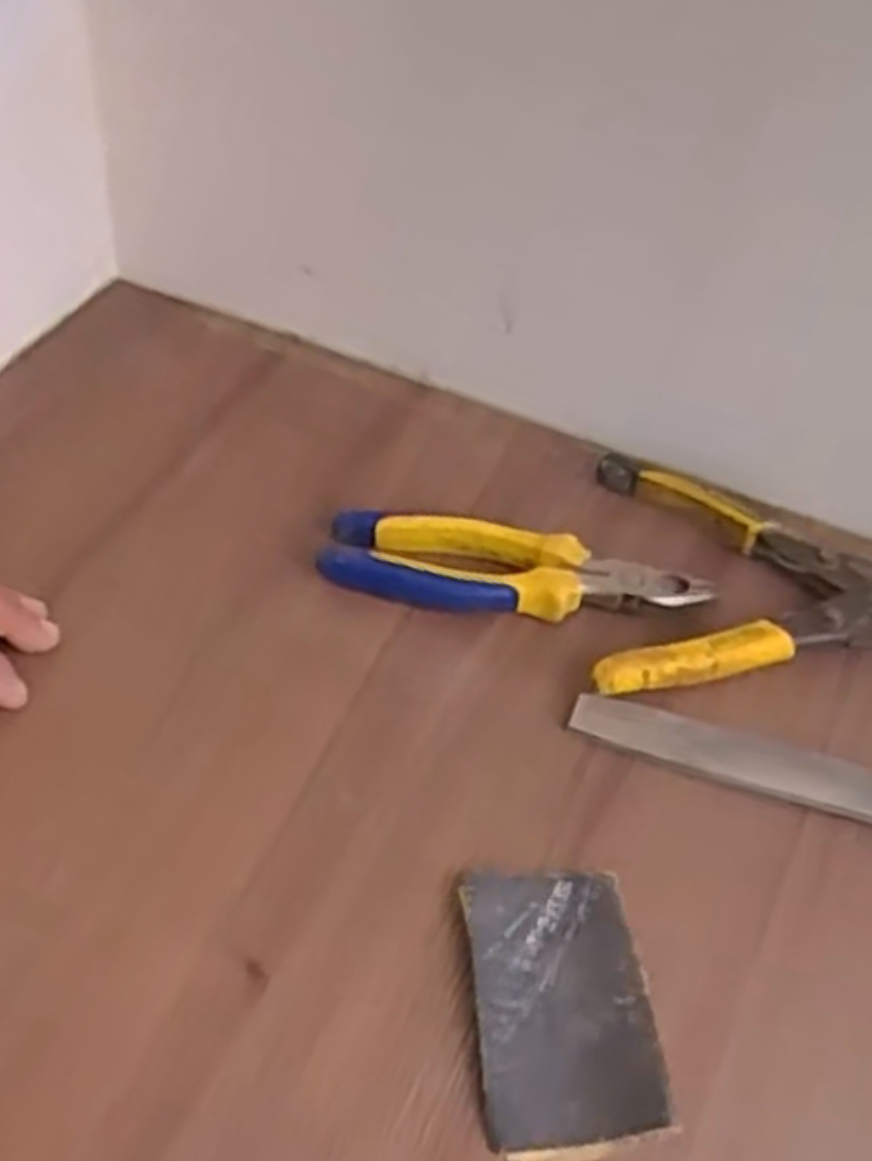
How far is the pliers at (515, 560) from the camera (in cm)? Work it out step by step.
Edges: (318, 550), (715, 593)
Real span across the view ≈ 20.8 cm
Span in pixels = sqrt((715 - 318)^2 + (593 - 550)^2) = 399 px
Focal length ≈ 1230 px
Depth = focal length * real span / span in pixels = 1230 * 20.8 / 399 = 64.1 cm
